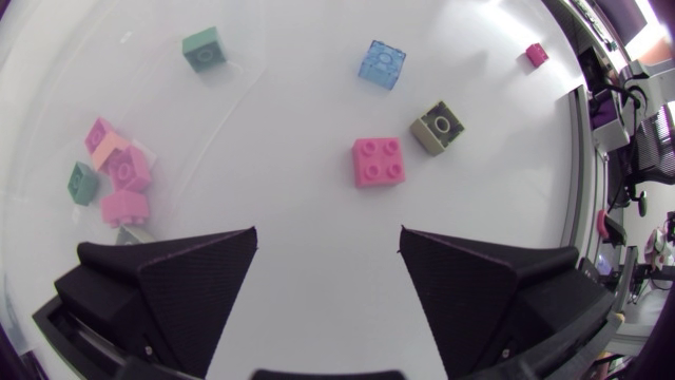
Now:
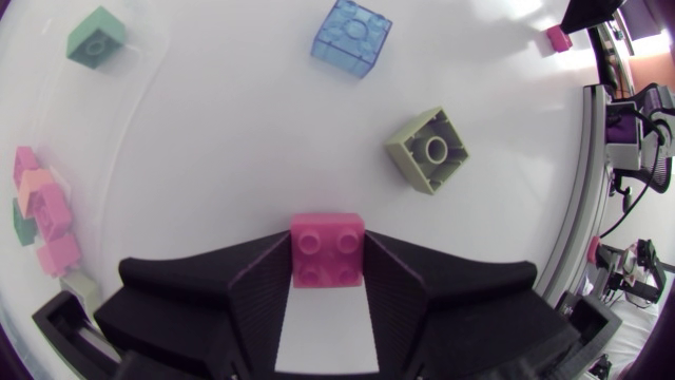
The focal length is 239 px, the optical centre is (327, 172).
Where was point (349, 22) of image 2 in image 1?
[381, 54]
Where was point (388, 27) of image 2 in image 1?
[404, 57]
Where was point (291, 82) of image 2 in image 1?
[347, 91]
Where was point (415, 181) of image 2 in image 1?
[431, 146]
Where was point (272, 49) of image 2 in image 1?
[334, 71]
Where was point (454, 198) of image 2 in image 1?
[463, 169]
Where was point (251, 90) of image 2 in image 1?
[322, 94]
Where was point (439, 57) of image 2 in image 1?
[440, 76]
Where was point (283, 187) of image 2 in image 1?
[344, 153]
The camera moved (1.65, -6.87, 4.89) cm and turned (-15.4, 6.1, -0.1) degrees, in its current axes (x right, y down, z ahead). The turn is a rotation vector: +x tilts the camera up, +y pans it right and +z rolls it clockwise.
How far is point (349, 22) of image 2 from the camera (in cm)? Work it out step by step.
Match in image 1: (381, 54)
Lens distortion: too large to triangulate
Depth ≈ 10.0 cm
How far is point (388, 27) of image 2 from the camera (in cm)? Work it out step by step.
Match in image 1: (404, 57)
Lens distortion: too large to triangulate
Depth ≈ 10.3 cm
